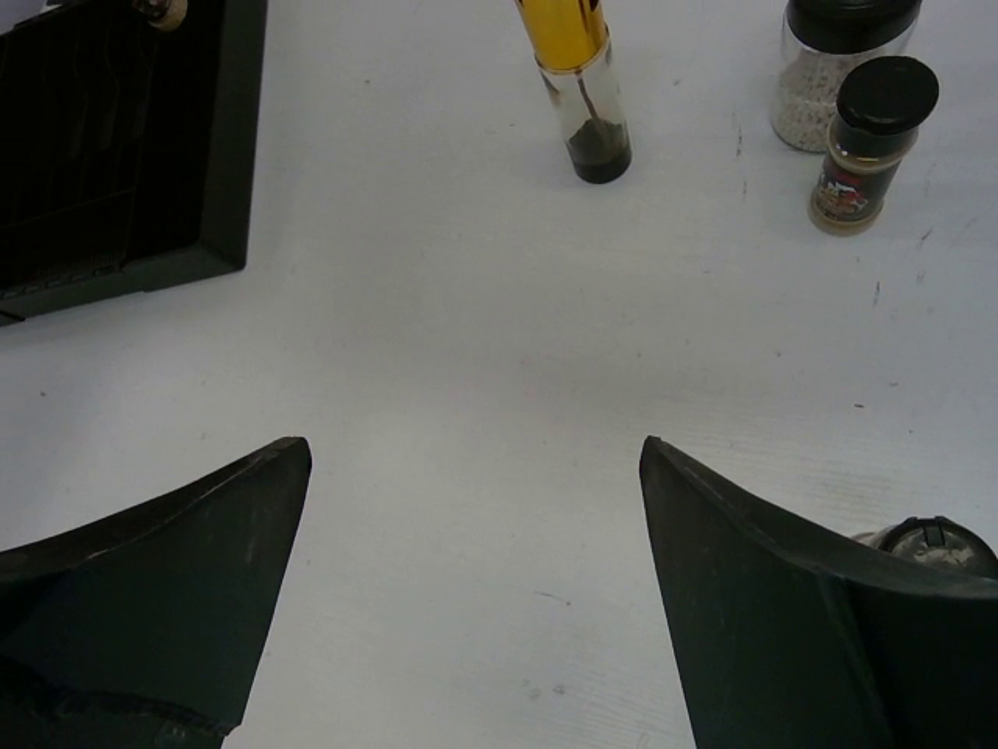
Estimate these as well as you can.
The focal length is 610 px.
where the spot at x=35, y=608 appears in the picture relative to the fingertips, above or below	Below
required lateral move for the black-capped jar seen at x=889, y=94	Right
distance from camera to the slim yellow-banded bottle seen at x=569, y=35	30.9 cm
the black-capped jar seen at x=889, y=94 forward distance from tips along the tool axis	19.9 cm
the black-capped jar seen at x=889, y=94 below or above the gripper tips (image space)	Above
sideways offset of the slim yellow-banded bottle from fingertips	Right by 4.1 cm
